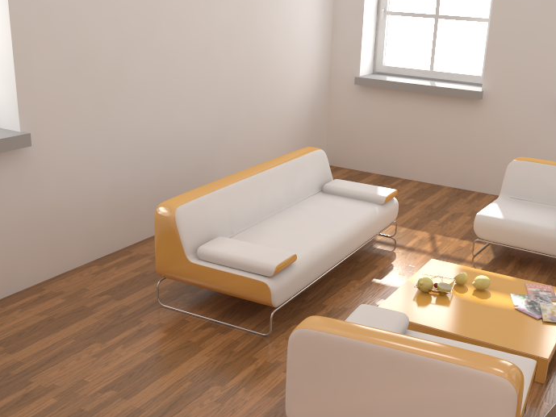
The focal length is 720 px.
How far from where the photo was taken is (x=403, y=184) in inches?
286

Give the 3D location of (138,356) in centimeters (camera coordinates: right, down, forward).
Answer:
(-74, 79, 385)

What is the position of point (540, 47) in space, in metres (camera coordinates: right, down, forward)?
(2.39, -1.47, 6.46)

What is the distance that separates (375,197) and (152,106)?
1.78 metres

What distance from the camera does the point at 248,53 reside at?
6.28 m

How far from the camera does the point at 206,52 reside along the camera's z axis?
5.77m

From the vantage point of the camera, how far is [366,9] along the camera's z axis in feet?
24.0

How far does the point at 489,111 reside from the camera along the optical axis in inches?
269

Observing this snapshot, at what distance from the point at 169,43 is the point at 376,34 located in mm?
2973

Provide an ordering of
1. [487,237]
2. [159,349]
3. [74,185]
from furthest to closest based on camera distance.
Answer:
1. [487,237]
2. [74,185]
3. [159,349]

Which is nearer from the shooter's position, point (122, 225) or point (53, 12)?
point (53, 12)

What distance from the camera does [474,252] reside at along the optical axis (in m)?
5.46

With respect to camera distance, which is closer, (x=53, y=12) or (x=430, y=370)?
(x=430, y=370)

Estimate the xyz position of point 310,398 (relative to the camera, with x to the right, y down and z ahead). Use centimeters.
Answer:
(13, 77, 287)

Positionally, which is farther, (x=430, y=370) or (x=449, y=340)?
(x=449, y=340)

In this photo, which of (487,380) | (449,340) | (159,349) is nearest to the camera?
(487,380)

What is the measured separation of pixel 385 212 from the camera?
17.7 ft

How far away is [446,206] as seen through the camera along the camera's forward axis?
21.7 ft

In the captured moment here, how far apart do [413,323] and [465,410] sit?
1.40 metres

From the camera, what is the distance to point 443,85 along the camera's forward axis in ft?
23.2

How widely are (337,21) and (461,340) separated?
4508 millimetres

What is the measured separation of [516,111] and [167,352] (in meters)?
4.36

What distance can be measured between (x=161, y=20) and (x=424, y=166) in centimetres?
326
